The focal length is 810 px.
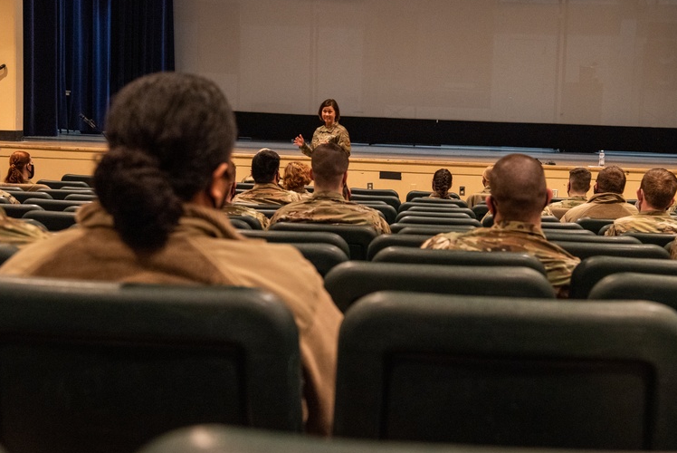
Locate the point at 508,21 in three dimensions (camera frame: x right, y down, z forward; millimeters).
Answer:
(2629, -3176, 12513)

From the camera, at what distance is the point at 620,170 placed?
209 inches

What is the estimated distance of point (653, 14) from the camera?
489 inches

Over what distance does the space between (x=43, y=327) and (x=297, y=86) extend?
1215 cm

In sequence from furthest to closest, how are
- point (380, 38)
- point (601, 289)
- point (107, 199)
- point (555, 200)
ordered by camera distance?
point (380, 38) > point (555, 200) > point (601, 289) > point (107, 199)

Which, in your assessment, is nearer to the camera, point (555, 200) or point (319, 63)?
point (555, 200)

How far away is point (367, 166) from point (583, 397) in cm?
886

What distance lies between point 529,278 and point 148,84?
71 cm

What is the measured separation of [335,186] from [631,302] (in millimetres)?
2883

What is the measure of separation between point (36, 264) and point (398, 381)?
59 centimetres

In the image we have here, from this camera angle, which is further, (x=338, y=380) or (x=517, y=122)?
(x=517, y=122)

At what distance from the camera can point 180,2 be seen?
1294 cm

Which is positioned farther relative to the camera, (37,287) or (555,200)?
(555,200)

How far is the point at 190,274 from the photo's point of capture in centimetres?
115

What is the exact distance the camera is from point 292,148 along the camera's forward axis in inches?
467

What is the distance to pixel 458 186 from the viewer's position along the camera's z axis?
9793 millimetres

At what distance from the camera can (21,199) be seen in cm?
454

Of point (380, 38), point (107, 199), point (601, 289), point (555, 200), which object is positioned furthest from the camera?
point (380, 38)

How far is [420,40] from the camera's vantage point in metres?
12.6

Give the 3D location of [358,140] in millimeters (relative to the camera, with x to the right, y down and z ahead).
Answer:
(334, -1400, 13276)

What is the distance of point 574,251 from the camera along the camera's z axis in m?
2.55

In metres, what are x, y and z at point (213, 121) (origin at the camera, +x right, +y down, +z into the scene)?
(-0.20, -0.17, 1.29)

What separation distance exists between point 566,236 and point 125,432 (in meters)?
2.23
